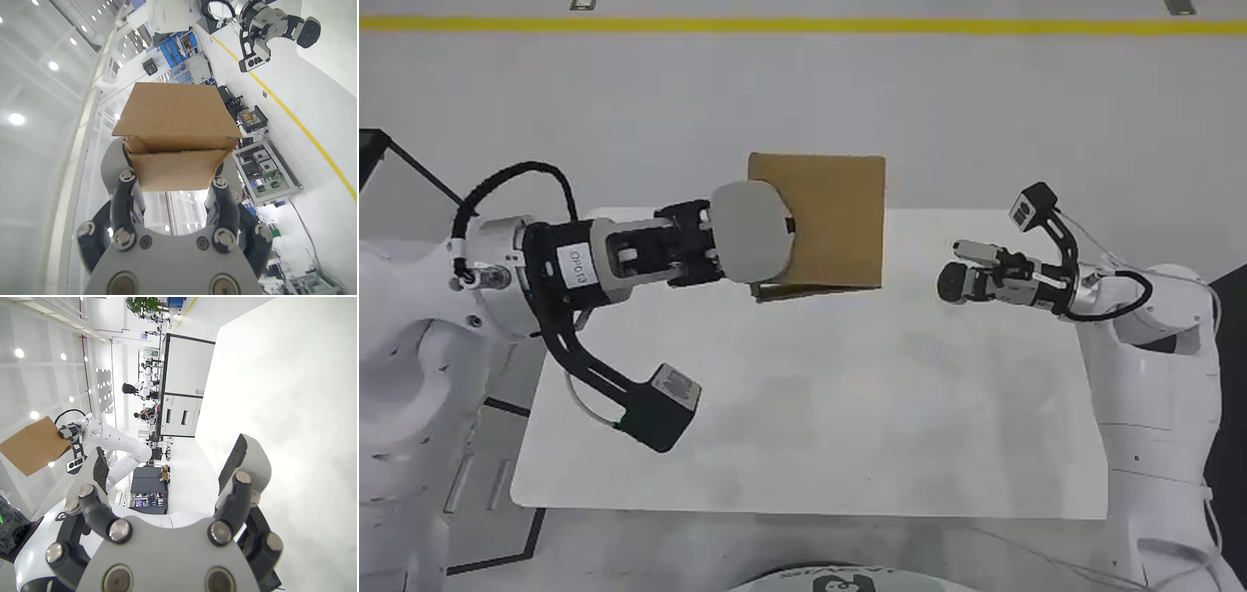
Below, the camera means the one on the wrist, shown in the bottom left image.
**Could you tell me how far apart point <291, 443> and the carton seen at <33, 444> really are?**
It's about 0.5 meters.

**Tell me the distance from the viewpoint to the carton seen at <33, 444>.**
That's 0.2 meters.

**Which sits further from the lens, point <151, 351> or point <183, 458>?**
That would be point <151, 351>.

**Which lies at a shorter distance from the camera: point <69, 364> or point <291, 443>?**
Point <291, 443>, I think.

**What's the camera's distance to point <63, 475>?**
That's 5.5 meters.

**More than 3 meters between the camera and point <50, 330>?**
yep

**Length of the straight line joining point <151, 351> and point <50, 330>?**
~3.9 meters

